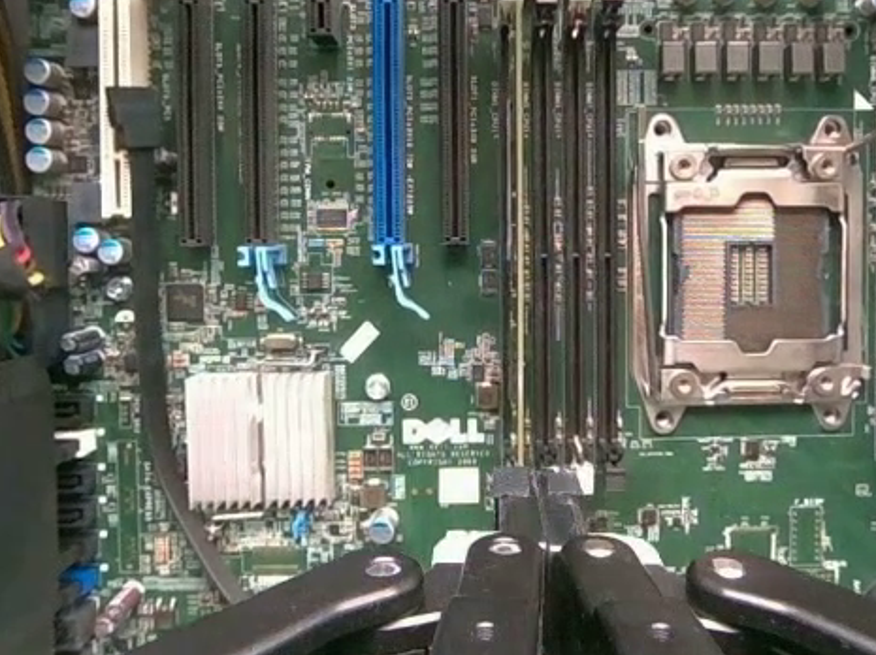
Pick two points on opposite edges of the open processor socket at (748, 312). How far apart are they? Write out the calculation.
Physical size ≈ 8.3 cm
Endpoints: (745, 145), (751, 403)
Size in pixels = √((751 - 745)² + (403 - 145)²) = 258 px
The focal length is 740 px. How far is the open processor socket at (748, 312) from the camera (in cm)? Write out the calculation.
Distance from the camera = focal length × physical size / size in pixels = 740 × 8.3 / 258 = 23.8 cm
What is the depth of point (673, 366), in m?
0.239
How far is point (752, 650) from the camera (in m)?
0.094
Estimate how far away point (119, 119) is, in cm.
21.2
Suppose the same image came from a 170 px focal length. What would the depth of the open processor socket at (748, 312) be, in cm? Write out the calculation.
Distance from the camera = focal length × physical size / size in pixels = 170 × 8.3 / 258 = 5.5 cm
